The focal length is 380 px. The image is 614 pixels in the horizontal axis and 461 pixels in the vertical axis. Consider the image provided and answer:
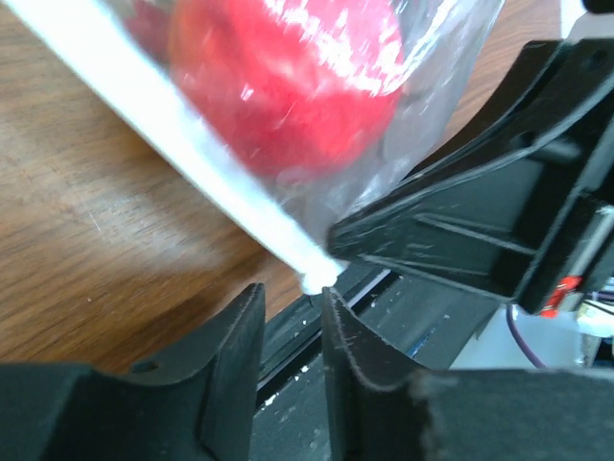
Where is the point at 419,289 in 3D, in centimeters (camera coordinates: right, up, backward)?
(8.0, -4.2, -27.9)

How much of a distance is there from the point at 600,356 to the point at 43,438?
135.3 cm

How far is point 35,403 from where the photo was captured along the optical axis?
3.1 centimetres

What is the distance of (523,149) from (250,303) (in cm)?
10.7

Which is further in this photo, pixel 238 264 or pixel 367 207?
pixel 238 264

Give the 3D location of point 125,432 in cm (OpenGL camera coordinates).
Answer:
(-2.1, -2.2, -4.2)

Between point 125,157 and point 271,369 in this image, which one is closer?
point 125,157

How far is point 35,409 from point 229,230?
0.448 feet

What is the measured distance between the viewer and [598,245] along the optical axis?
0.136m

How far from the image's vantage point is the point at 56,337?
0.402 ft

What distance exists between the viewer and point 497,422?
0.101 feet

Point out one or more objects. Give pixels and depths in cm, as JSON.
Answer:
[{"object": "white zip strip", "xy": [221, 187], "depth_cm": 12.3}, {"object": "red fruit", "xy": [288, 77], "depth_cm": 10.8}]

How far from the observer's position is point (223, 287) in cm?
16.6

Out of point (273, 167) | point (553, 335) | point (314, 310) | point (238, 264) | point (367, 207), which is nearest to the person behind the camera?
point (273, 167)

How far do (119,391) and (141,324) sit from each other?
4.45 inches

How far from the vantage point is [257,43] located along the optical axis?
0.340ft

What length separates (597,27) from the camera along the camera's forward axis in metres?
0.153

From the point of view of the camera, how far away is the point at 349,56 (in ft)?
0.373
